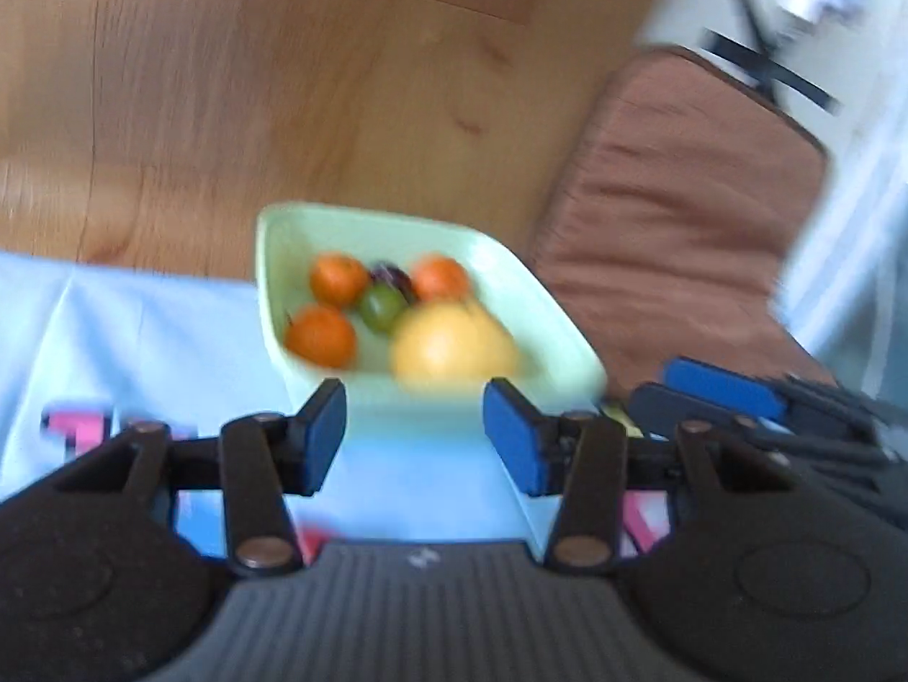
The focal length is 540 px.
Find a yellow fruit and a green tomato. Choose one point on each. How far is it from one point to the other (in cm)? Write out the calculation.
Yellow fruit: at (443, 342), depth ≈ 25.2 cm
Green tomato: at (379, 306), depth ≈ 32.0 cm
Gap across the image ≈ 3.8 cm
Depth gap = 32.0 - 25.2 = 6.8 cm
Straight-line distance = √(gap across the image² + depth gap²) = √(3.8² + 6.8²) = 7.8 cm
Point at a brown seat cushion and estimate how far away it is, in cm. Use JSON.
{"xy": [688, 192], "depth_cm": 42.5}
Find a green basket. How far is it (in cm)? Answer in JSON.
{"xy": [563, 374], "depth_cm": 26.0}
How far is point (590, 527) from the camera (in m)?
0.06
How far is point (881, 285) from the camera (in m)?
0.48
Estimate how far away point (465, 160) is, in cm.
38.4
